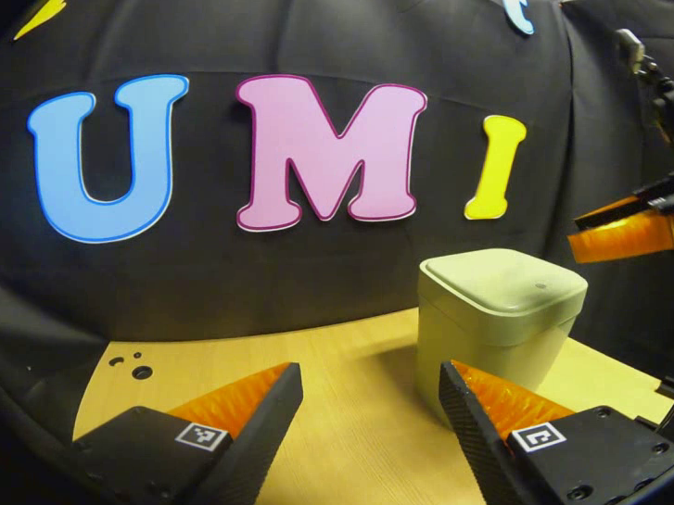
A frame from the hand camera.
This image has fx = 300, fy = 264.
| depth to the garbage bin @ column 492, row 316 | 28.0 cm. |
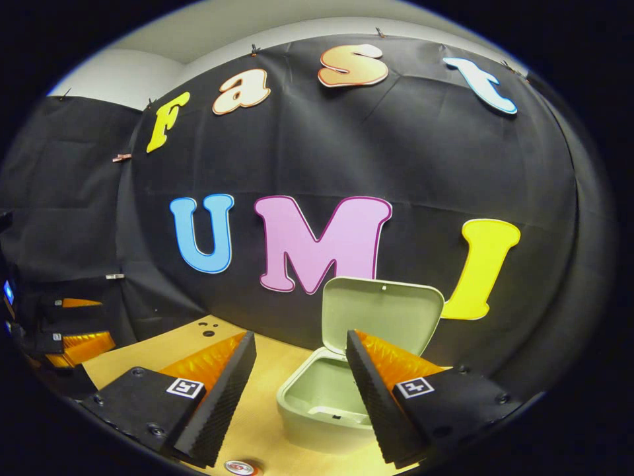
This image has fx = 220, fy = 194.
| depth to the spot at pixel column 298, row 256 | 54.1 cm. |
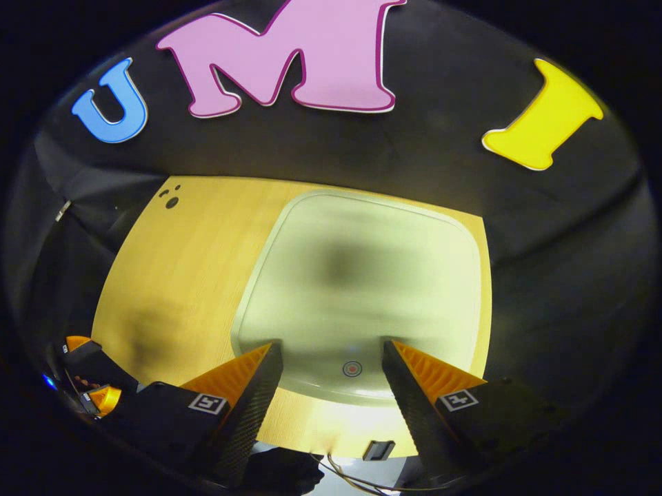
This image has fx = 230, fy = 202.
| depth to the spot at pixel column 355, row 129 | 31.8 cm. |
